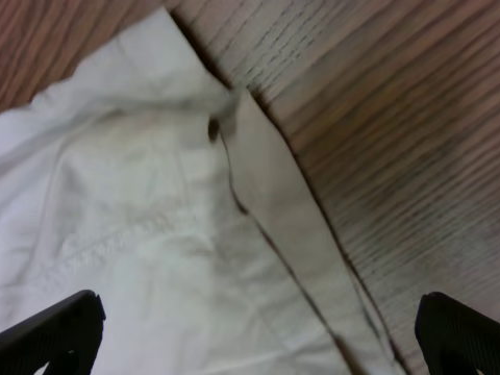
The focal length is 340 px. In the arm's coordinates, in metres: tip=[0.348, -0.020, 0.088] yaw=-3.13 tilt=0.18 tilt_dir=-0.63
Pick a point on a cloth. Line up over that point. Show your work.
Cloth: at (92, 197)
Going straight down, the gripper lands at: (284, 197)
Error right in the image ≈ -0.115 m
Error up in the image ≈ -0.008 m
Image right, in the arm's axes = (cos(yaw), sin(yaw)) = (cos(-3.13), sin(-3.13)) = (-1.000, -0.012)
Image up, in the arm's axes = (-sin(yaw), cos(yaw)) = (0.012, -1.000)
Move = error right * image right + error up * image up = -0.115 * (-1.000, -0.012) + (-0.008) * (0.012, -1.000) = (0.115, 0.009) m
Target = tip + move = (0.348, -0.020) + (0.115, 0.009) = (0.463, -0.011) m
Length of the move = sqrt(0.115^2 + 0.009^2) = 0.115 m
Lined up to begin with (within 0.02 m)? 0.115 >= 0.02, so no
